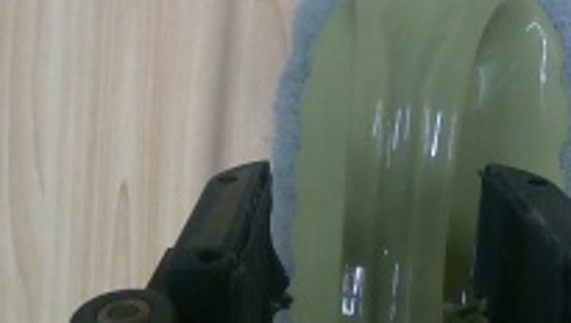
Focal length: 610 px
From where the picture was taken, the surface at x=477, y=104 is about 11.1 cm away.
Between the surface at x=410, y=82 and the surface at x=569, y=232, the one lying at greater depth is the surface at x=410, y=82.
The range from the camera to the sponge at pixel x=427, y=207 is 9.6 cm.
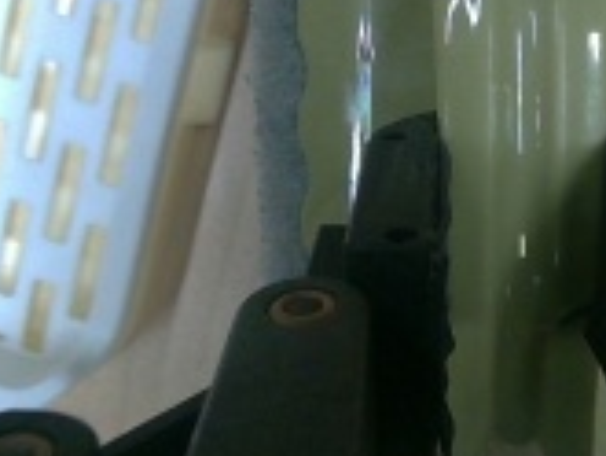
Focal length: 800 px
From where the picture was taken, the surface at x=493, y=45 is about 9.1 cm away.
Between the surface at x=314, y=380 and the surface at x=578, y=391, the one lying at greater depth is the surface at x=578, y=391.
The range from the camera to the white slotted tray at pixel x=12, y=27 is 17.9 cm.
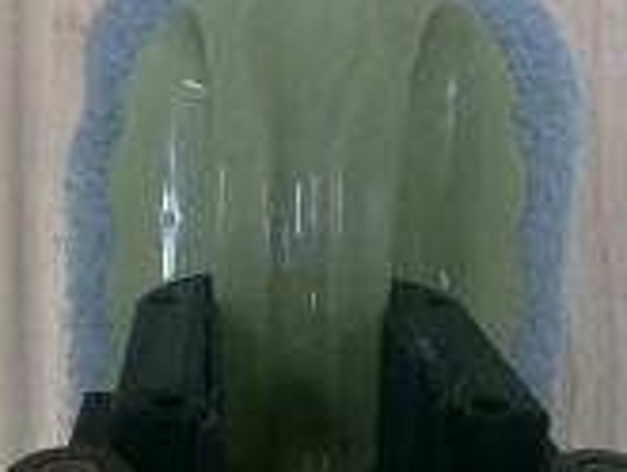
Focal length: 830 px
From where the picture was taken, the oval scrubber at pixel x=324, y=154 is about 9.9 cm away.
Between the surface at x=625, y=264 and the surface at x=374, y=378, the one lying at greater depth is the surface at x=625, y=264.
The range from the camera to the surface at x=613, y=462 is 7.7 cm.
